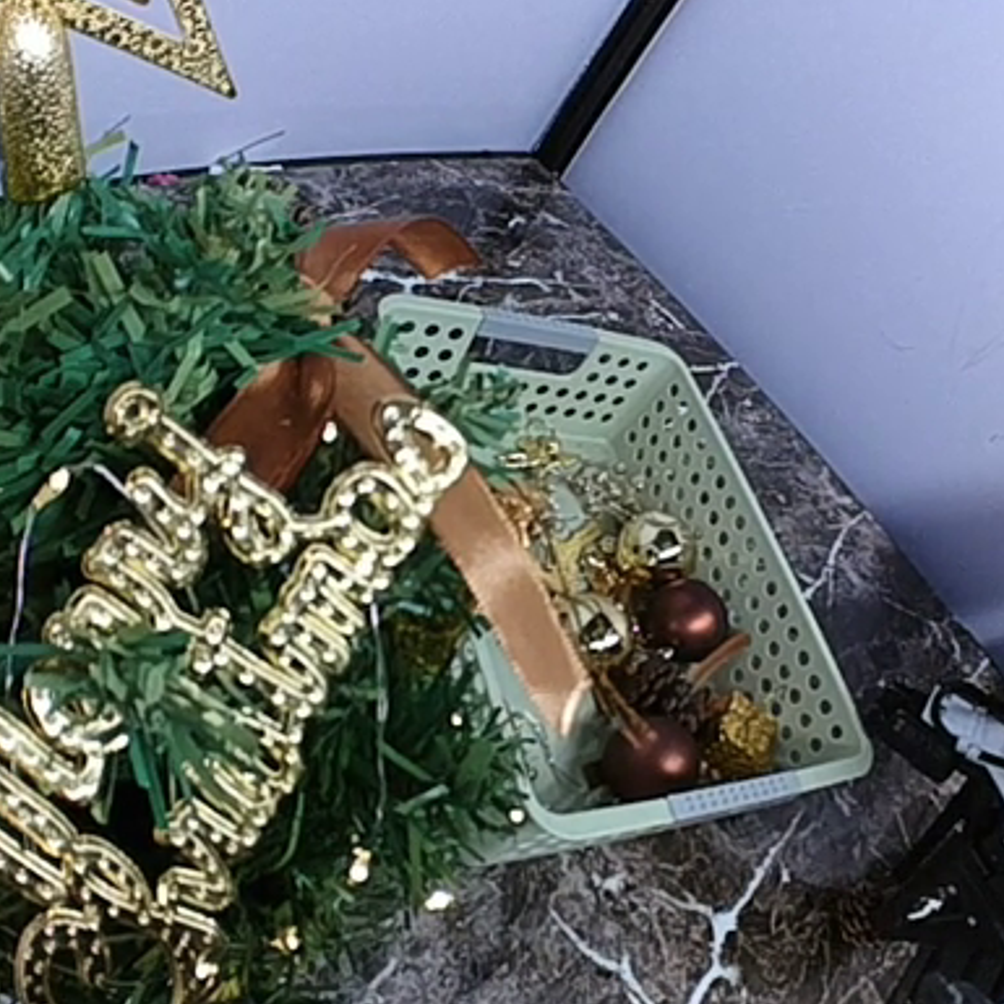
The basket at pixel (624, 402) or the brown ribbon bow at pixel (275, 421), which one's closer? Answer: The brown ribbon bow, by the look of it.
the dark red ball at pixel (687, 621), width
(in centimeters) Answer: Looks like 4.6 centimeters.
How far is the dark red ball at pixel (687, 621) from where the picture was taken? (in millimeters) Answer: Roughly 485 millimeters.
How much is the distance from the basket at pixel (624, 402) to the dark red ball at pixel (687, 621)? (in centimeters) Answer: Around 16.8 centimeters.
